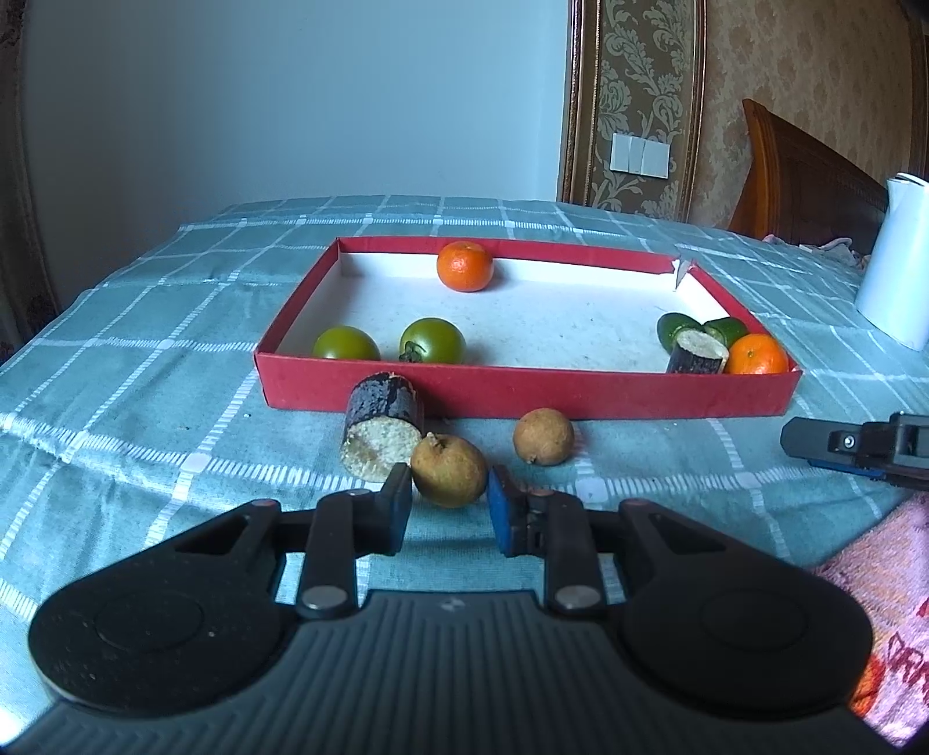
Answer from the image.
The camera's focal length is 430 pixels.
Estimate the small brown fruit seen at (543, 436)'s real width, not how big it looks in the image. Tell me briefly.
Answer:
Around 2.7 cm, I'd say.
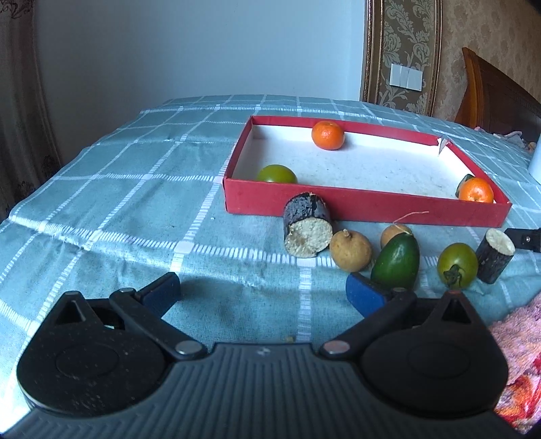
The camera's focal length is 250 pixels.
Estimate the tan round fruit seen at (350, 247)'s real width, not how big it looks in the image. Tell me briefly.
Answer:
Around 2.7 cm, I'd say.
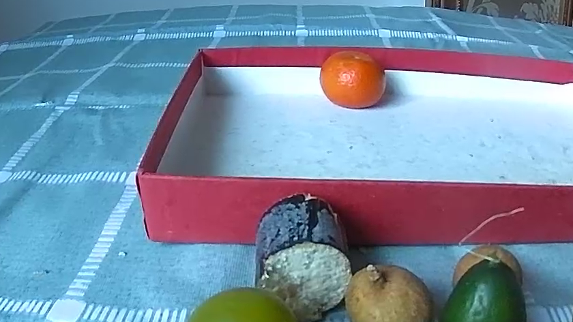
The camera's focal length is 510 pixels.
Estimate the orange seen at (353, 81)'s real width, not how big it looks in the image. Tell me briefly.
Answer:
Around 4.3 cm, I'd say.
